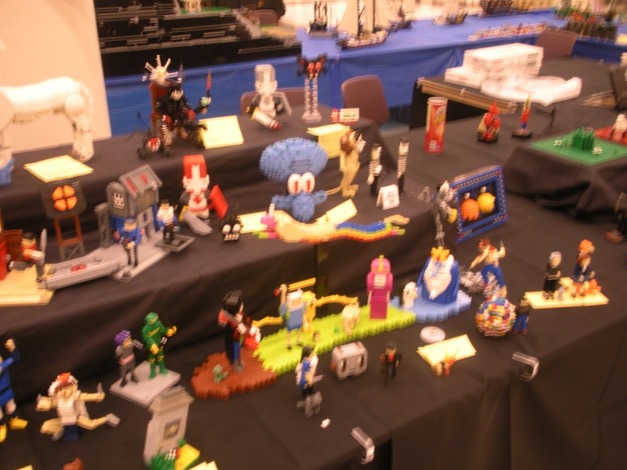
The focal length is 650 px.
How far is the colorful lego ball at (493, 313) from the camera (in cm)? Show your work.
Edges: (495, 295), (495, 337)
Real span: about 9.8 cm
Apparent span = 337 - 295 = 42 px
Distance from the camera = focal length * real span / apparent span = 650 * 9.8 / 42 = 151.7 cm
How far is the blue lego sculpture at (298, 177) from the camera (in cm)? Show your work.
Edges: (298, 137), (299, 221)
Real span: about 21.5 cm
Apparent span = sqrt((299 - 298)^2 + (221 - 137)^2) = 84 px
Distance from the camera = focal length * real span / apparent span = 650 * 21.5 / 84 = 166.4 cm
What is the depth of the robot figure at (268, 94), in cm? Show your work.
Edges: (269, 64), (269, 129)
Real span: about 18.7 cm
Apparent span = 129 - 64 = 65 px
Distance from the camera = focal length * real span / apparent span = 650 * 18.7 / 65 = 187.0 cm
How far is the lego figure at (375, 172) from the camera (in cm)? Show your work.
Edges: (378, 144), (372, 195)
Real span: about 14.2 cm
Apparent span = sqrt((378 - 372)^2 + (195 - 144)^2) = 51 px
Distance from the camera = focal length * real span / apparent span = 650 * 14.2 / 51 = 181.0 cm
